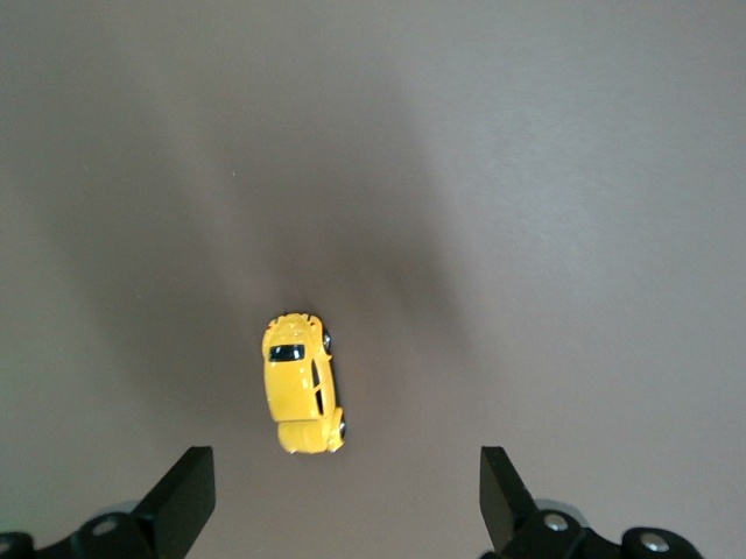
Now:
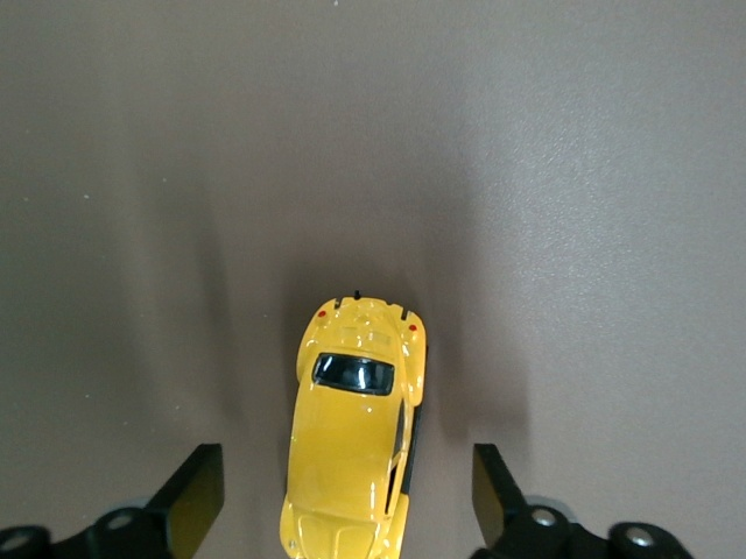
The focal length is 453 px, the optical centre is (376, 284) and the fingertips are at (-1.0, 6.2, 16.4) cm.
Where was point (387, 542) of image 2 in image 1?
[332, 432]
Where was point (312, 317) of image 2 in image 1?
[266, 329]
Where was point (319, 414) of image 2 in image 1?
[276, 376]
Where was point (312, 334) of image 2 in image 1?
[266, 338]
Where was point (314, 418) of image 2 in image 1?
[276, 381]
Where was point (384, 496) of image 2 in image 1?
[315, 405]
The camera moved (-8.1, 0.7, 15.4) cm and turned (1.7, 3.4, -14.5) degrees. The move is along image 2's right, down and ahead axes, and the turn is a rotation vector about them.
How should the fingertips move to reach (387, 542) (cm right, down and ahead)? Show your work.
In image 1: (332, 432)
Lens distortion: small
Without the rotation = (332, 432) rotated by (-1.7, -3.4, 14.5) degrees = (266, 429)
Parallax in x = 266 − 387 = -121 px
Pixels from centre = 266 − 376 = -110 px
Depth = (focal length × move right − pixels from centre × move ahead) / parallax = (453 × (-8.1) − (-110) × 15.4) / (-121) = (-3669.3 − (-1694)) / (-121) = -1975.3 / (-121) = 16.3 cm
Right of the camera = (x − centre x) × depth / focal length = (387 − 376) × 16.3 / 453 = 0.4 cm
Down from the camera = (y − centre y) × depth / focal length = (542 − 284) × 16.3 / 453 = 9.3 cm
Offset = (right, down, depth) − fingertips = (0.4, 9.3, 16.3) − (-1.0, 6.2, 16.4) = (1.4, 3.1, -0.1) cm
Between the fingers? no
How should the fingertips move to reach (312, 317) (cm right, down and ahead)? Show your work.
In image 1: (266, 329)
Lens distortion: small
Without the rotation = (266, 329) rotated by (-1.7, -3.4, 14.5) degrees = (227, 310)
Parallax in x = 227 − 312 = -85 px
Pixels from centre = 227 − 376 = -149 px
Depth = (focal length × move right − pixels from centre × move ahead) / parallax = (453 × (-8.1) − (-149) × 15.4) / (-85) = (-3669.3 − (-2294.6)) / (-85) = -1374.7 / (-85) = 16.2 cm
Right of the camera = (x − centre x) × depth / focal length = (312 − 376) × 16.2 / 453 = -2.3 cm
Down from the camera = (y − centre y) × depth / focal length = (317 − 284) × 16.2 / 453 = 1.2 cm
Offset = (right, down, depth) − fingertips = (-2.3, 1.2, 16.2) − (-1.0, 6.2, 16.4) = (-1.3, -5.0, -0.2) cm
Between the fingers? no
